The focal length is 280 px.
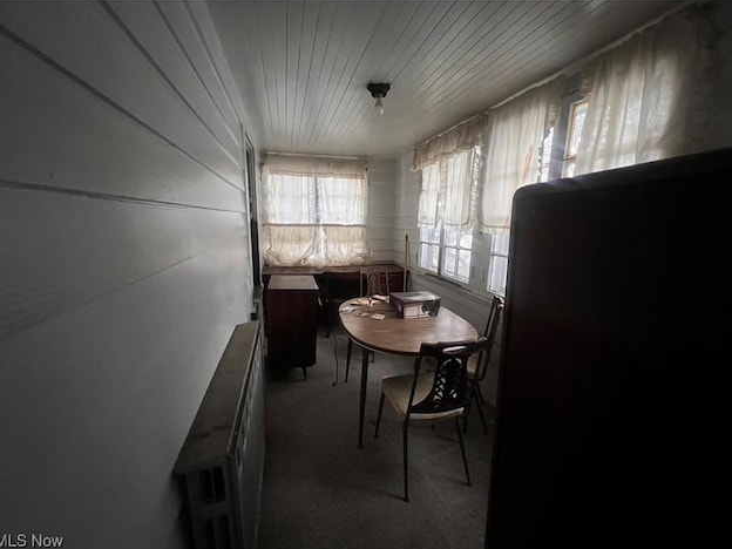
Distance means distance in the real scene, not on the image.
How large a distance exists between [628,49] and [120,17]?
2063 millimetres

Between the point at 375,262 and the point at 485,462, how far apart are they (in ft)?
10.9

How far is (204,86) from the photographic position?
1.06 metres

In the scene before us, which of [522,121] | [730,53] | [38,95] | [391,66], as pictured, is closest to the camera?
[38,95]

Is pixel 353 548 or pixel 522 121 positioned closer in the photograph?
pixel 353 548

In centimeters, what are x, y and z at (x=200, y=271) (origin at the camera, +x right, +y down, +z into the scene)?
(-54, -1, 92)

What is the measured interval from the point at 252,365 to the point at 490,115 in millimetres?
2604

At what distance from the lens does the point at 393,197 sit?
15.3 feet

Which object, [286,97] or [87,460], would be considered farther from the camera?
[286,97]

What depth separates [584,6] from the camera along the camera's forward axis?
1.23m

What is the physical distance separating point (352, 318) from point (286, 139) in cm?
252

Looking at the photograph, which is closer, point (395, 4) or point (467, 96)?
point (395, 4)

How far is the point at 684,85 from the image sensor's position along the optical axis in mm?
1215

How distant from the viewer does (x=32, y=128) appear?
30cm

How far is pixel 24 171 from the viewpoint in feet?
0.95

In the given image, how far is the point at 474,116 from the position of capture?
2.59 m

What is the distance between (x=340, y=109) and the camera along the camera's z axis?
2.51 meters

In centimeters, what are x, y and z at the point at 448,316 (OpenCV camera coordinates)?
(68, 34, 233)

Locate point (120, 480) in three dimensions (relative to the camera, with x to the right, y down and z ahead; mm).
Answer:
(-383, 321, 442)

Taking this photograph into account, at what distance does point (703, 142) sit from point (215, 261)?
2077mm

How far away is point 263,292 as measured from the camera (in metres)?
3.33

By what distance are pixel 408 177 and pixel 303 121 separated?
6.13 ft

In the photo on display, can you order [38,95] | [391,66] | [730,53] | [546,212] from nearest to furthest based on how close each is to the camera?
[38,95] → [546,212] → [730,53] → [391,66]
